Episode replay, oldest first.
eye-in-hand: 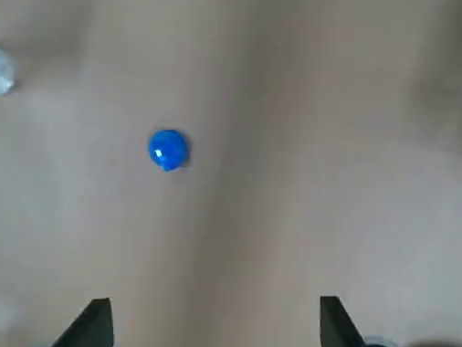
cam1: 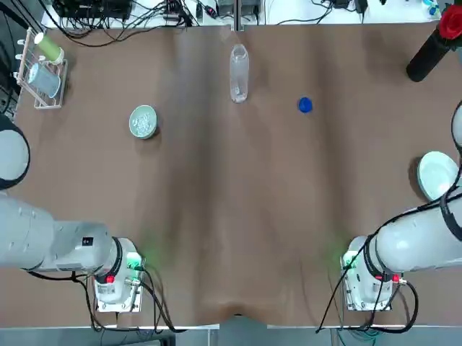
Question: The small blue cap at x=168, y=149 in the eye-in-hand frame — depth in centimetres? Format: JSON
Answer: {"answer_cm": 56.8}

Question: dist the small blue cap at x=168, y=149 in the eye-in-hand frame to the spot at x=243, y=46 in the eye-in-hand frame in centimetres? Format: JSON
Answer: {"answer_cm": 20.4}

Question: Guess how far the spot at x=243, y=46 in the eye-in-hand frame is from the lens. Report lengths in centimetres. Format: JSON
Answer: {"answer_cm": 56.2}

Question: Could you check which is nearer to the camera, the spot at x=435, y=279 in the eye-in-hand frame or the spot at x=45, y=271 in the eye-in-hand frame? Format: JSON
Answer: {"answer": "spot at x=435, y=279 in the eye-in-hand frame"}

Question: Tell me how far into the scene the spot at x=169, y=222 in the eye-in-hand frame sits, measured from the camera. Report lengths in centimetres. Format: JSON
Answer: {"answer_cm": 62.5}

